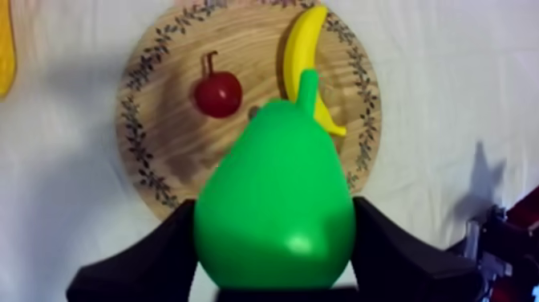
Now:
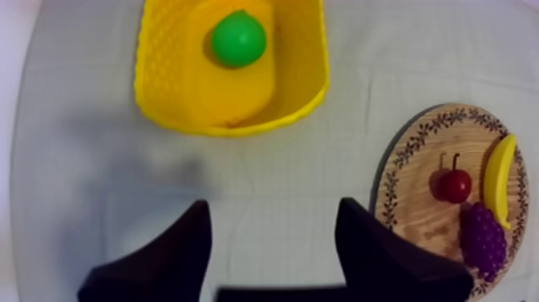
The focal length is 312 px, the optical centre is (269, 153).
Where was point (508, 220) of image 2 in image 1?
[341, 122]
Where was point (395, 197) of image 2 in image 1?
[140, 126]
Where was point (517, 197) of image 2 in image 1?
[356, 89]
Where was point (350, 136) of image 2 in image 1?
[79, 72]
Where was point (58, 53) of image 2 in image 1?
out of view
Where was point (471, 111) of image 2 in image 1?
out of view
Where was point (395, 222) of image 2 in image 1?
[149, 157]
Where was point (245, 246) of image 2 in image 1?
[21, 213]
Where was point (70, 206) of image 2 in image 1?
out of view
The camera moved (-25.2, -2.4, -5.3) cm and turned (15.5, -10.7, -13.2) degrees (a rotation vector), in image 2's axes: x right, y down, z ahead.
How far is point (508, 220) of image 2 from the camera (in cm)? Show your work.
Match in image 1: (341, 122)
Lens distortion: too large to triangulate
Depth by eye ≈ 40.8 cm
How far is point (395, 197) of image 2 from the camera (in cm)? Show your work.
Match in image 1: (140, 126)
Lens distortion: too large to triangulate
Depth by eye ≈ 39.5 cm
